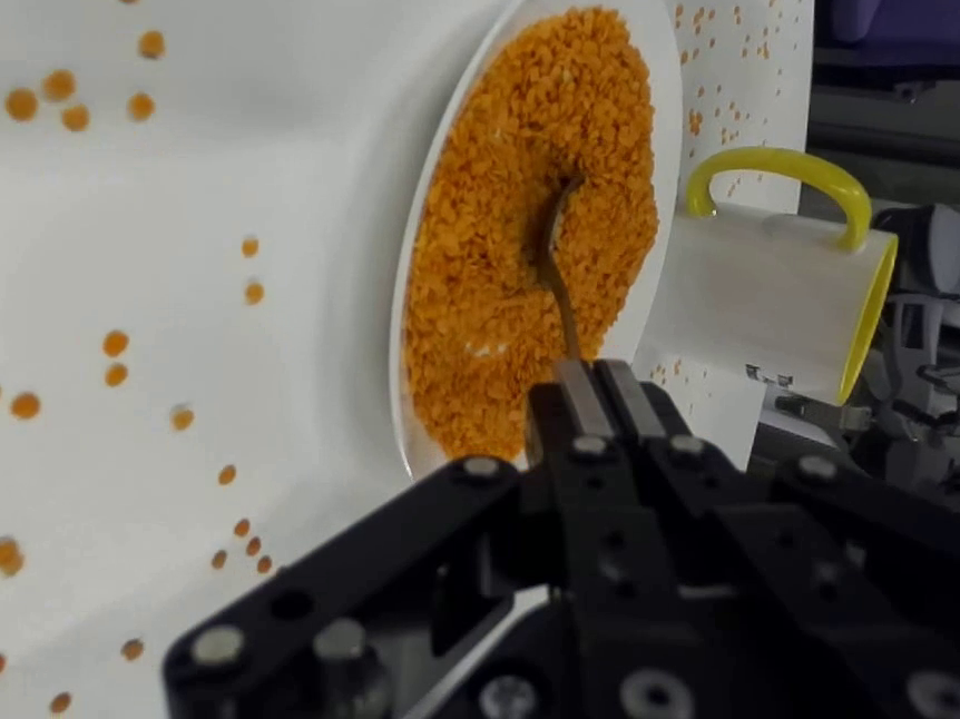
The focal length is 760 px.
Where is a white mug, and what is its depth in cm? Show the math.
Location: (773, 286)
Opposite edges: (744, 372), (812, 157)
Apparent span = √((812 − 744)² + (372 − 157)²) = 225 px
Actual span ≈ 9.9 cm
Distance = focal length × actual span / apparent span = 760 × 9.9 / 225 = 33.4 cm
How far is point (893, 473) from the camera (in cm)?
143.8
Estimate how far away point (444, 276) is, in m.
0.209
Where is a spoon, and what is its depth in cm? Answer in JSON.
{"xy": [550, 277], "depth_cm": 24.2}
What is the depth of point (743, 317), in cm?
33.7
